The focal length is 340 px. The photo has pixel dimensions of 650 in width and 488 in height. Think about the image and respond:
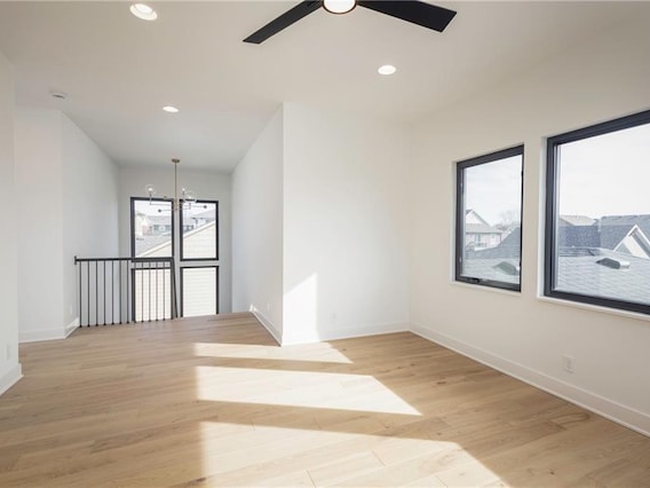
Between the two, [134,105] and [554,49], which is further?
[134,105]

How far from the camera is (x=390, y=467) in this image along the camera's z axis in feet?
6.31

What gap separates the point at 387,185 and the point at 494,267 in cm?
176

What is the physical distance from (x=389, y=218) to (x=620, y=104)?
2.66m

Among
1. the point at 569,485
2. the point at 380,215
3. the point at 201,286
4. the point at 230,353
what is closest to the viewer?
the point at 569,485

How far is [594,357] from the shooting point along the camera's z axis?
2507mm

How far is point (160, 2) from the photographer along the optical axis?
2300 mm

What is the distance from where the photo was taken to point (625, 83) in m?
2.32

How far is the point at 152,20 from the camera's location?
248 centimetres

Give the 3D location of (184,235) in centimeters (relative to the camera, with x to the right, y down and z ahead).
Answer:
(-339, -21, 846)

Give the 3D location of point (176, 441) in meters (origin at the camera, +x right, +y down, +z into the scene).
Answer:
(-0.94, 1.25, 2.21)

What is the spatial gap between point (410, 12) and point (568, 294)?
247 centimetres

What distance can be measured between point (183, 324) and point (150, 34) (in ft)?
12.5

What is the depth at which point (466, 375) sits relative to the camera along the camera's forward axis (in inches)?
126

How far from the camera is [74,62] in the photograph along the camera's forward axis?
3.11 meters

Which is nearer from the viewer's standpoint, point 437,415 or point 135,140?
point 437,415

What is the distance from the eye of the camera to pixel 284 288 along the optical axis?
164 inches

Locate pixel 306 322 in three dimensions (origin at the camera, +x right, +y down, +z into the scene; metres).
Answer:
(-0.23, 0.97, 4.23)

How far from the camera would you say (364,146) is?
4.48 metres

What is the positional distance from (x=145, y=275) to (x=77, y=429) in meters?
6.02

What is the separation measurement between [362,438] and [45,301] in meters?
4.34

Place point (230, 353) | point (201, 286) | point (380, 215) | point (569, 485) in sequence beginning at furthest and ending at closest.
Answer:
point (201, 286), point (380, 215), point (230, 353), point (569, 485)

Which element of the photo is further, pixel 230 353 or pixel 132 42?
pixel 230 353
